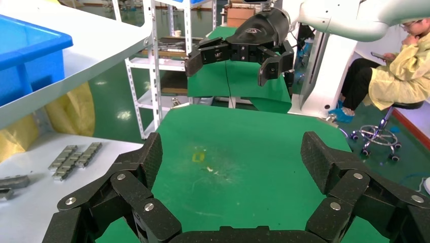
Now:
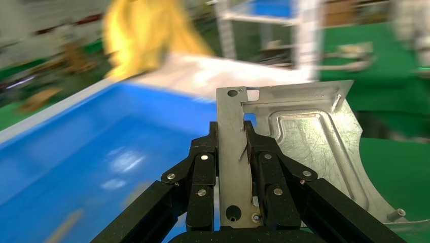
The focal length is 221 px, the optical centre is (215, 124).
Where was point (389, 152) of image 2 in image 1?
[214, 111]
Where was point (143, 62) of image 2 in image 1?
out of view
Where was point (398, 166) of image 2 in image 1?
[216, 121]
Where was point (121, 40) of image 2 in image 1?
out of view
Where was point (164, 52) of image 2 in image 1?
out of view
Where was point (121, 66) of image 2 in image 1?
out of view
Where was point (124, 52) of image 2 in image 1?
out of view
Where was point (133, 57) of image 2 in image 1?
out of view
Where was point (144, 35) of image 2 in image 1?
out of view
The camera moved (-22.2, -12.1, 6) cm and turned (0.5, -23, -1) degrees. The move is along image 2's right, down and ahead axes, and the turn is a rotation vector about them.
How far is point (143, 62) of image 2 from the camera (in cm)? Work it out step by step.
In image 1: out of view, so can't triangulate
Depth ≈ 98.7 cm
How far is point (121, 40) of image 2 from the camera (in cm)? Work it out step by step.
In image 1: out of view, so can't triangulate
Depth ≈ 92.0 cm
